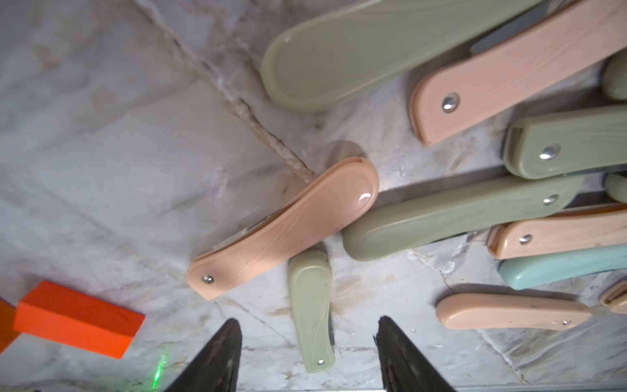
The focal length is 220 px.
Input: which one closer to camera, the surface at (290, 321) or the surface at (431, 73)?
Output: The surface at (431, 73)
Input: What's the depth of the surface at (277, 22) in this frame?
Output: 6.6 cm
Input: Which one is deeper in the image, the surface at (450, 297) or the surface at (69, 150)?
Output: The surface at (450, 297)
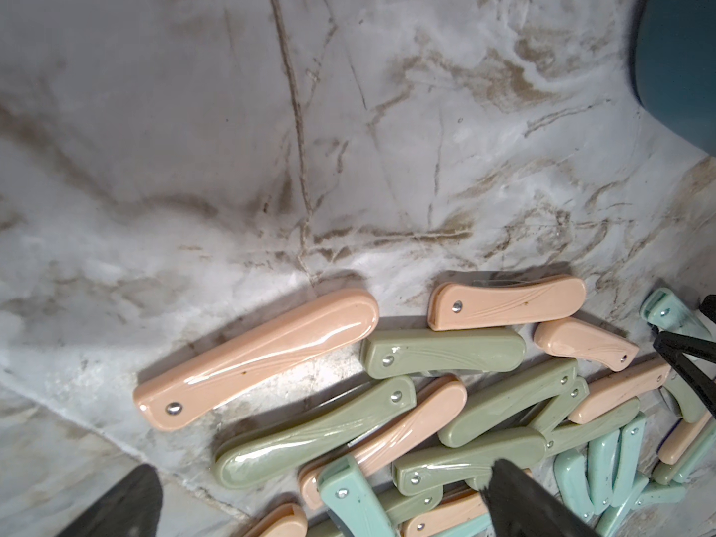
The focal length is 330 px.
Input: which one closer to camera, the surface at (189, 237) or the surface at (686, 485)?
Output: The surface at (189, 237)
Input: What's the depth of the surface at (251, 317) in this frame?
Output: 13.0 cm
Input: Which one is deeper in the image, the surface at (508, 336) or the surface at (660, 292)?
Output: The surface at (660, 292)
